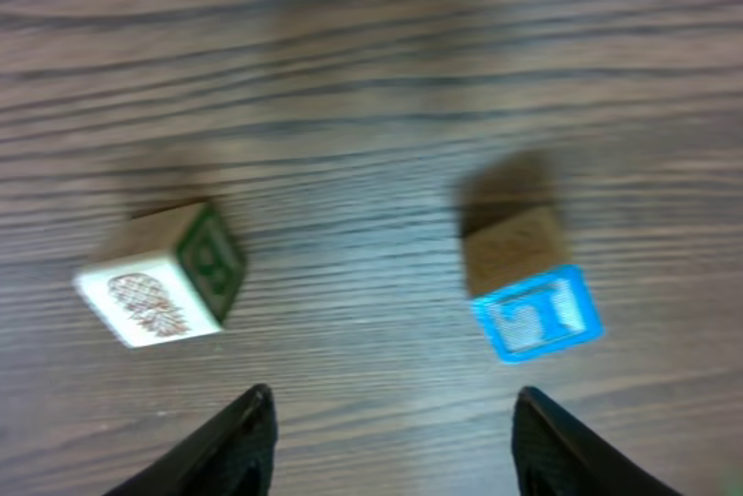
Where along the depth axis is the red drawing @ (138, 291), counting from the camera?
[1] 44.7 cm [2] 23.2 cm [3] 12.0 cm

[3] 12.0 cm

